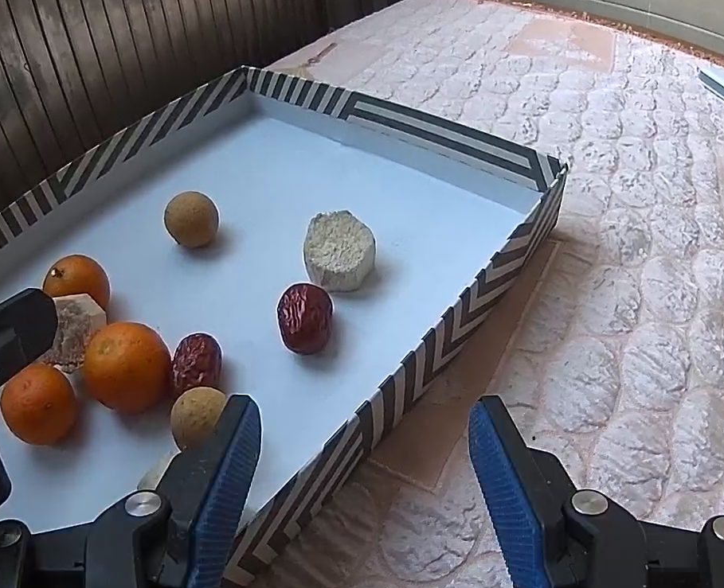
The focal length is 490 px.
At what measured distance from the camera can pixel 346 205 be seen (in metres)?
0.24

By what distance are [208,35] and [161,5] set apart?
0.248 ft

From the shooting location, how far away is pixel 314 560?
134 mm

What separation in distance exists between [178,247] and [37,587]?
0.19 m

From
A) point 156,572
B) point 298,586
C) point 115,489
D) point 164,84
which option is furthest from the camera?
point 164,84

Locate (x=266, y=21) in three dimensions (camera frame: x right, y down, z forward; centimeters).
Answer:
(-11.7, -33.4, 52.9)

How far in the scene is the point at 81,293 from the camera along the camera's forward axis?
0.18 m

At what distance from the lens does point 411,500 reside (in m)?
0.14

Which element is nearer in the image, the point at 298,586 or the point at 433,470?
the point at 298,586

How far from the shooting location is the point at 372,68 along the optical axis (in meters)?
0.37

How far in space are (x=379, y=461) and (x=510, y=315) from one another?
0.08 metres

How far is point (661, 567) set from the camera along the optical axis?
61 mm

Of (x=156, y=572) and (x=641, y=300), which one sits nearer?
(x=156, y=572)

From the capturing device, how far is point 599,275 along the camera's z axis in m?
0.20

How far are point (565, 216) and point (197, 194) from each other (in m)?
0.18

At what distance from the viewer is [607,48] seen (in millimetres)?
402

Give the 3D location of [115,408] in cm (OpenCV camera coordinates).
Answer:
(-9.0, 4.2, 16.0)

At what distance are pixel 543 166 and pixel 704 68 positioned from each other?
0.33 metres

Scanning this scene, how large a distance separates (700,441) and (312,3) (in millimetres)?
659

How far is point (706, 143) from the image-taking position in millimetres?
283

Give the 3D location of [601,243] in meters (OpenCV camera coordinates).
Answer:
(0.116, -0.024, 0.217)

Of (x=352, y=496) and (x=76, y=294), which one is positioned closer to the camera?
(x=352, y=496)

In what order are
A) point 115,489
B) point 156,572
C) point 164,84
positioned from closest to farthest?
point 156,572 < point 115,489 < point 164,84
